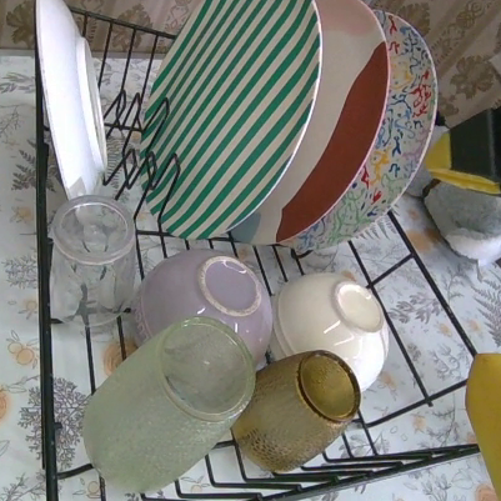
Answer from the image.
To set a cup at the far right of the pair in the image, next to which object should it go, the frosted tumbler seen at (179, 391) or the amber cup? the amber cup
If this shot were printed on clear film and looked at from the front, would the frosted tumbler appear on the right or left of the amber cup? left
